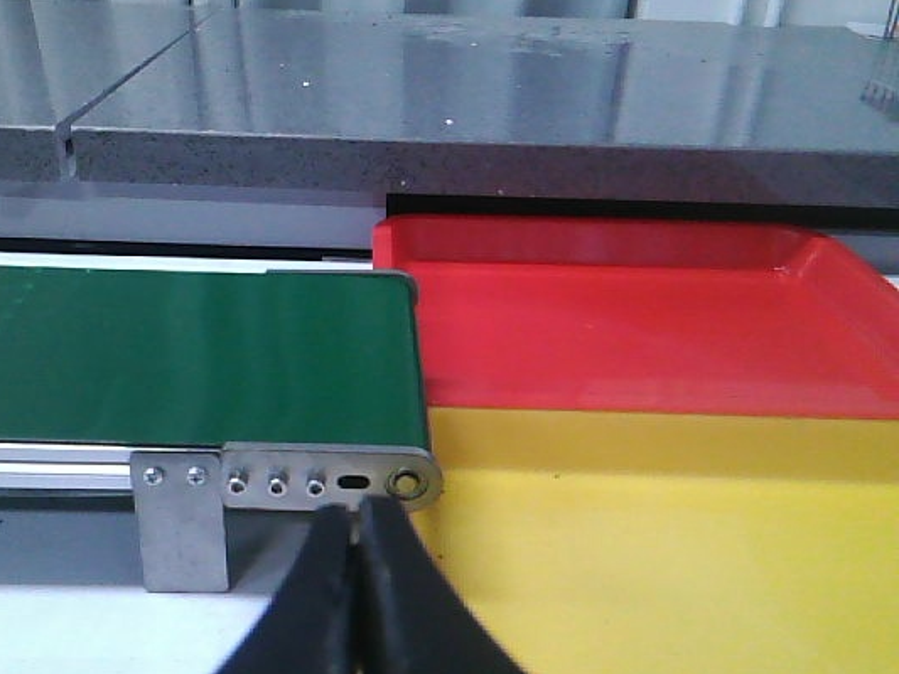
What depth would a depth sensor at the camera report for the yellow tray at column 687, row 573, in m? A rough figure will do.
0.34 metres

Quick one: lateral offset from the jaws to the yellow tray at column 687, row 573, in m? A rough figure will do.
0.13 metres right

